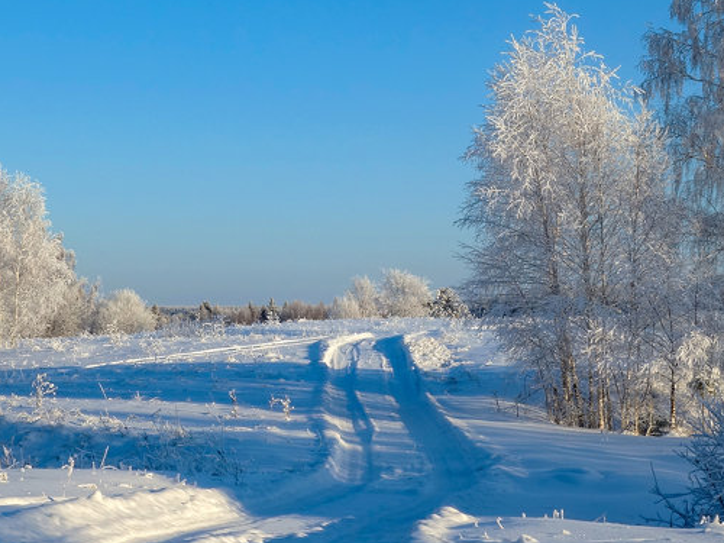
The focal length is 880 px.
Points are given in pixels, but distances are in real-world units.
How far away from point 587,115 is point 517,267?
11.4ft

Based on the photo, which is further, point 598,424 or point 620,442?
point 598,424

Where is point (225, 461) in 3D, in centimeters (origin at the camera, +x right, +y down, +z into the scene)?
(-189, 256, 1227)

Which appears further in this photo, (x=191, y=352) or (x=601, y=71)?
(x=191, y=352)

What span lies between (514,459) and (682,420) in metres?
7.44

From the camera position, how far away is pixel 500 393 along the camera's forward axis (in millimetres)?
23930

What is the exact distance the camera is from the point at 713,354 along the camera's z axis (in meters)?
18.3

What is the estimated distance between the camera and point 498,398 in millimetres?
22821

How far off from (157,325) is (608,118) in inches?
2132

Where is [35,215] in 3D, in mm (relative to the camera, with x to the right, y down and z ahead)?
(-18713, -3260, 49624)

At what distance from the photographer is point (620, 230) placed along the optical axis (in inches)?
724

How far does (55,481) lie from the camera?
29.5 ft

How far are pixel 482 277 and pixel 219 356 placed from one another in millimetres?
10426

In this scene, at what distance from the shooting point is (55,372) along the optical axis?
72.7 feet

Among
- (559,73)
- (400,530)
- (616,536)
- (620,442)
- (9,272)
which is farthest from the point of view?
(9,272)

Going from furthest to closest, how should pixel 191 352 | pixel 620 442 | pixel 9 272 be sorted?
pixel 9 272 → pixel 191 352 → pixel 620 442

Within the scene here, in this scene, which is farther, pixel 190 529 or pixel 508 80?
pixel 508 80

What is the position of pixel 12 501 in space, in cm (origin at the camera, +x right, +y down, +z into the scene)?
(-298, 194, 757)

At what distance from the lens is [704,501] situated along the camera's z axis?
29.2ft

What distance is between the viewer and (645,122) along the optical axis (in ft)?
62.5

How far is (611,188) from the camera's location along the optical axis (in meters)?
18.4

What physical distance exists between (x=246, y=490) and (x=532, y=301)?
9551mm

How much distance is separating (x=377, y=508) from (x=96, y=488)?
10.9 ft
